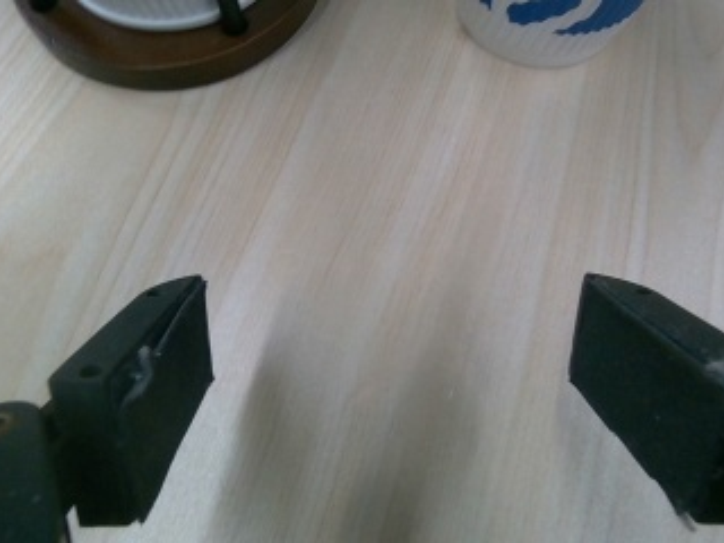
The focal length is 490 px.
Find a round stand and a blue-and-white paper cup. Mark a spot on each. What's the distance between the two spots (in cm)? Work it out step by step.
Round stand: pixel (154, 62), depth: about 15.1 cm
Blue-and-white paper cup: pixel (541, 32), depth: about 14.8 cm
Offset across the image: about 11.9 cm
Depth offset = 15.1 - 14.8 = 0.3 cm
Distance = sqrt(offset across the image^2 + depth offset^2) = sqrt(11.9^2 + 0.3^2) = 11.9 cm
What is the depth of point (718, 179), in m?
0.147
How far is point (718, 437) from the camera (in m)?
0.063
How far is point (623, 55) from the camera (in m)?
0.164
